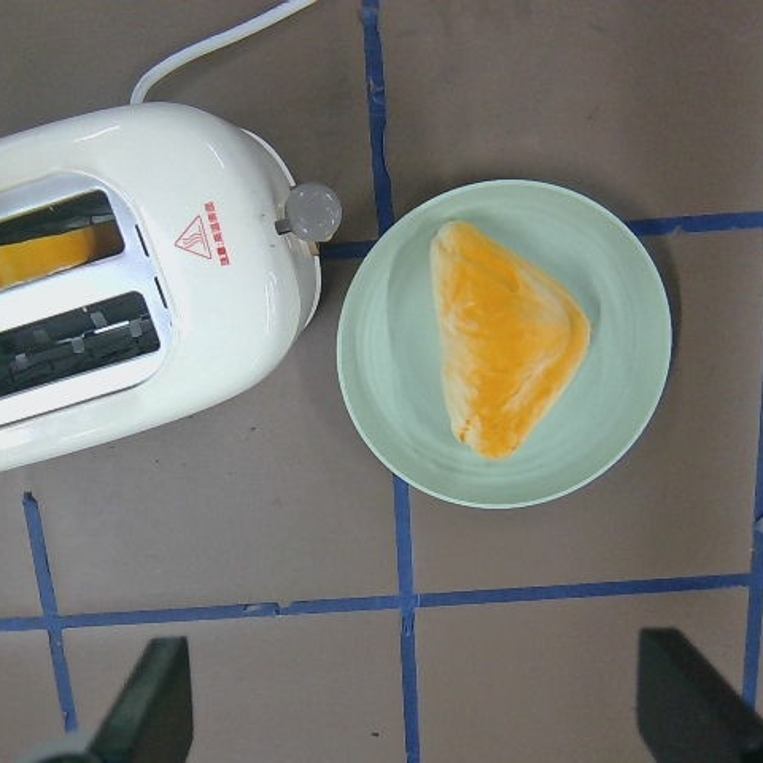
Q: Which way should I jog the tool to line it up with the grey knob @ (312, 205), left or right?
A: That's left.
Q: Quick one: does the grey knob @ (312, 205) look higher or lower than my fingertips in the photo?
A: In the photo, the grey knob @ (312, 205) appears higher than the fingertips.
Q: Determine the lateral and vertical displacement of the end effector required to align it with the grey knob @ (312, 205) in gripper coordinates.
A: You'd move 1 in to the left and 5 in up.
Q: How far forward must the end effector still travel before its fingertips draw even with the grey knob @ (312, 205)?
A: Close to 6 in.
